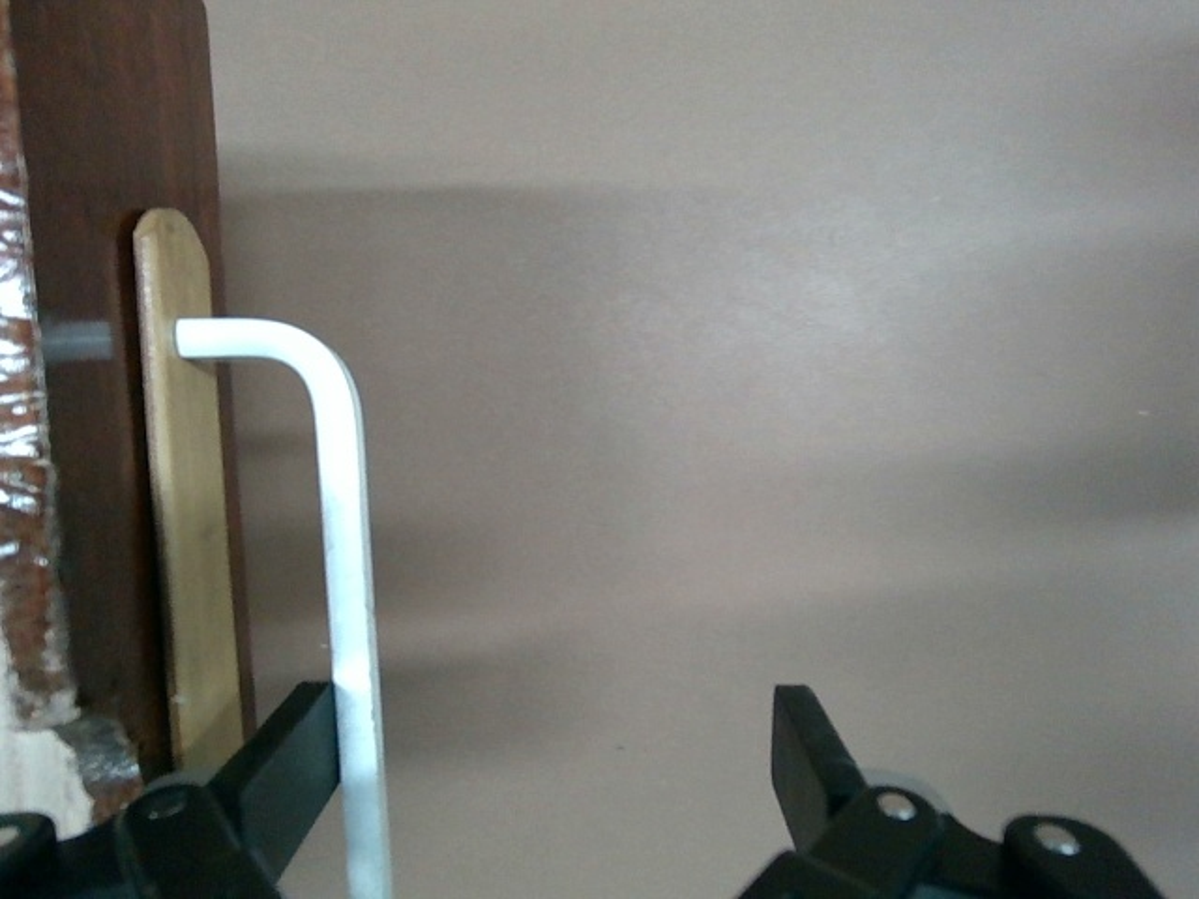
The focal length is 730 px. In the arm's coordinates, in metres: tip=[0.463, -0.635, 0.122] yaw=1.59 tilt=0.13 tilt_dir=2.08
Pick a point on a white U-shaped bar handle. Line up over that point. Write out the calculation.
White U-shaped bar handle: pixel (349, 560)
Where the gripper would land: (543, 602)
Offset right in the picture ≈ -0.040 m
Offset up in the picture ≈ 0.044 m
Picture right, in the arm's axes = (cos(yaw), sin(yaw)) = (cos(1.59), sin(1.59)) = (-0.019, 1.000)
Picture up, in the arm's axes = (-sin(yaw), cos(yaw)) = (-1.000, -0.019)
Move = offset right × picture right + offset up × picture up = -0.040 × (-0.019, 1.000) + 0.044 × (-1.000, -0.019) = (-0.043, -0.041) m
Target = tip + move = (0.463, -0.635) + (-0.043, -0.041) = (0.420, -0.676) m
Distance to move = √((-0.043)² + (-0.041)²) = 0.059 m
Already lined up (within 0.02 m)? 0.059 ≥ 0.02, so no
